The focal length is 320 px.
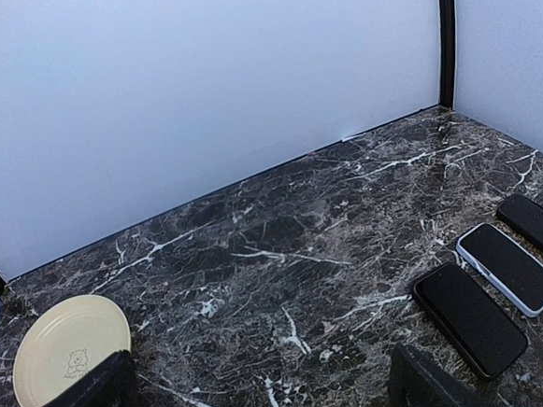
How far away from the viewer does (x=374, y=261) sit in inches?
15.71

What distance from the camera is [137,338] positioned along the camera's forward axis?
0.362 metres

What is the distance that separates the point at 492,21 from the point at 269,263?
0.735 metres

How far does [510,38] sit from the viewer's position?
52.2 centimetres

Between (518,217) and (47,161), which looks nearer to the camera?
(518,217)

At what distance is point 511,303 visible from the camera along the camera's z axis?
0.975 feet

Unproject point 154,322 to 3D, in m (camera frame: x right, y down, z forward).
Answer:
(-0.151, 0.156, 0.379)

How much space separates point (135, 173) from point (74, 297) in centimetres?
24.5

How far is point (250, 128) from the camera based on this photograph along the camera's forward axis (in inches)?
23.41

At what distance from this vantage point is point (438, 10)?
635 millimetres

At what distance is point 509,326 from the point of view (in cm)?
26.9

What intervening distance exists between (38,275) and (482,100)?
1.088 metres

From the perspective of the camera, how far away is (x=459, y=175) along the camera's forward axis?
0.503 meters

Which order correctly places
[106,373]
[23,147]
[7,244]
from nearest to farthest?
[106,373] → [23,147] → [7,244]

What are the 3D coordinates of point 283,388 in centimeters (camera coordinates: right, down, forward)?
(1.4, 18.8, 28.9)

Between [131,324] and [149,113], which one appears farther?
[149,113]

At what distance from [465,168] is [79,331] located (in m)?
0.687

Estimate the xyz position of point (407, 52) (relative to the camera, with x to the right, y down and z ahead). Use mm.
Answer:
(329, -357, 661)

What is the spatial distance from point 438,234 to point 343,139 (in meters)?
0.353

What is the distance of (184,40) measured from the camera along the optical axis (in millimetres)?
464

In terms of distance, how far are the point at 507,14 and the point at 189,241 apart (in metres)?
0.819

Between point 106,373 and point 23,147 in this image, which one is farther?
point 23,147

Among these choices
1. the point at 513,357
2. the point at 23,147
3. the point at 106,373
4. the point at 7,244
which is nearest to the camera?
the point at 106,373
